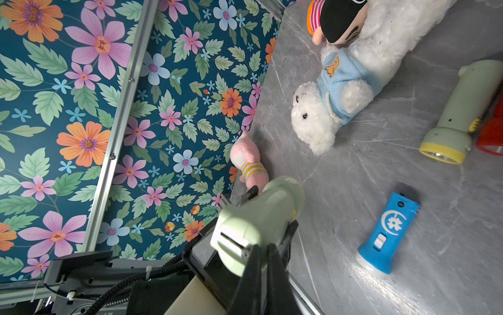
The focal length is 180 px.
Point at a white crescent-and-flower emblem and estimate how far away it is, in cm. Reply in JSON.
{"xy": [393, 221], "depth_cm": 25.5}
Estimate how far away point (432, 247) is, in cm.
24.2
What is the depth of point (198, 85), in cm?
59.2
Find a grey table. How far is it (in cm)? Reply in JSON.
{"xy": [394, 294], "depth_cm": 26.4}
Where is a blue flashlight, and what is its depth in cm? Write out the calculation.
Pixel: (381, 253)
Edge pixels: (370, 269), (406, 197)
Span in pixels = √((406 - 370)² + (269 - 197)²) = 80 px
Physical span ≈ 11.0 cm
Depth = focal length × physical span / span in pixels = 180 × 11.0 / 80 = 24.8 cm
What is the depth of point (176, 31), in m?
0.52
